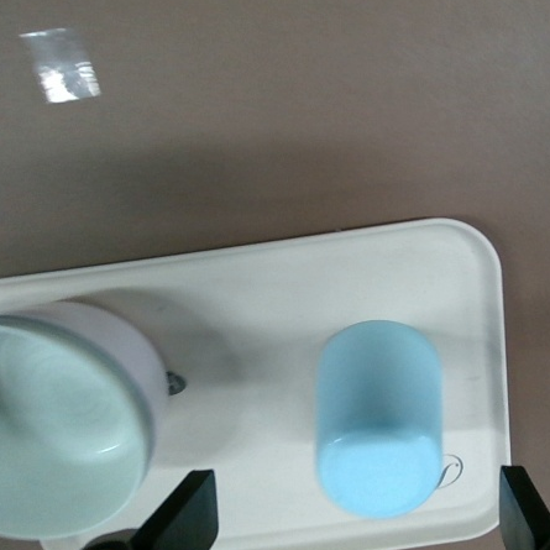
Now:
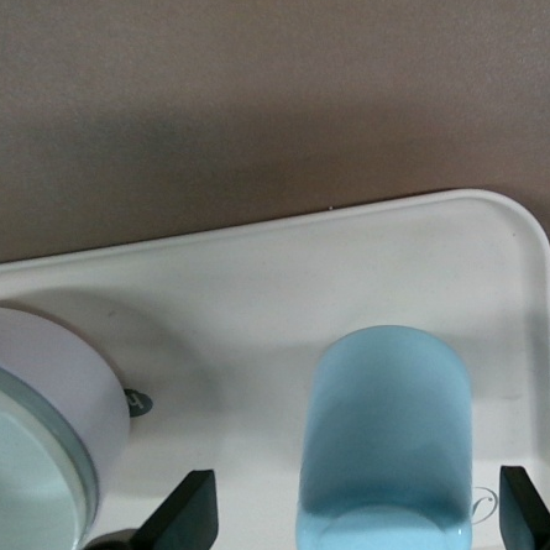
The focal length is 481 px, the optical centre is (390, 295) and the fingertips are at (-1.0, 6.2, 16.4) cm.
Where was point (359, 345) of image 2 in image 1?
[357, 334]
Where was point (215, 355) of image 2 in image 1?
[242, 342]
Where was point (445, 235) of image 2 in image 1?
[423, 252]
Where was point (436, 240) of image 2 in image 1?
[416, 255]
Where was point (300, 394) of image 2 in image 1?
[309, 375]
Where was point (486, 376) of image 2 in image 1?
[453, 360]
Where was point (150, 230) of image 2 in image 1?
[195, 244]
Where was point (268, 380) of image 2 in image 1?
[284, 363]
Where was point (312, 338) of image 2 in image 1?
[319, 329]
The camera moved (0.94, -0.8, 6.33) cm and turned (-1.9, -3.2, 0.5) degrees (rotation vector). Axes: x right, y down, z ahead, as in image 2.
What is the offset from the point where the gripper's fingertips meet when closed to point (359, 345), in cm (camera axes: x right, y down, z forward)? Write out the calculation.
Match in image 1: (357, 334)
Lens distortion: small
Corrected for the turn = (357, 334) rotated by (1.9, 3.2, -0.5) degrees = (384, 318)
Parallax in y = 318 - 345 = -27 px
Pixels from centre = 318 - 295 = 23 px
Depth = (focal length × move down - pixels from centre × move ahead) / parallax = (481 × (-0.8) - 23 × 6.33) / (-27) = (-384.8 - 145.59) / (-27) = -530.39 / (-27) = 19.6 cm
Right of the camera = (x - centre x) × depth / focal length = (359 - 390) × 19.6 / 481 = -1.3 cm
Down from the camera = (y - centre y) × depth / focal length = (345 - 295) × 19.6 / 481 = 2.0 cm
Offset = (right, down, depth) - fingertips = (-1.3, 2.0, 19.6) - (-1.0, 6.2, 16.4) = (-0.3, -4.2, 3.2) cm
Would the fingertips close on that exact spot? no
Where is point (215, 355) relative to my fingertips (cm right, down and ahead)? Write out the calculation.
Match in image 1: (242, 342)
Lens distortion: small
Corrected for the turn = (242, 342) rotated by (1.9, 3.2, -0.5) degrees = (272, 326)
Parallax in x = 272 - 215 = 57 px
Pixels from centre = 272 - 390 = -118 px
Depth = (focal length × move right - pixels from centre × move ahead) / parallax = (481 × 0.94 - (-118) × 6.33) / 57 = (452.14 - (-746.94)) / 57 = 1199.08 / 57 = 21.0 cm
Right of the camera = (x - centre x) × depth / focal length = (215 - 390) × 21.0 / 481 = -7.6 cm
Down from the camera = (y - centre y) × depth / focal length = (355 - 295) × 21.0 / 481 = 2.6 cm
Offset = (right, down, depth) - fingertips = (-7.6, 2.6, 21.0) - (-1.0, 6.2, 16.4) = (-6.6, -3.6, 4.6) cm
Would the fingertips close on that exact spot? no
